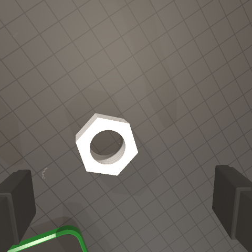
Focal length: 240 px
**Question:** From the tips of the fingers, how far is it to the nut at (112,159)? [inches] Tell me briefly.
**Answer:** From the fingertips, the distance to the nut at (112,159) comes to 0.9 inches.

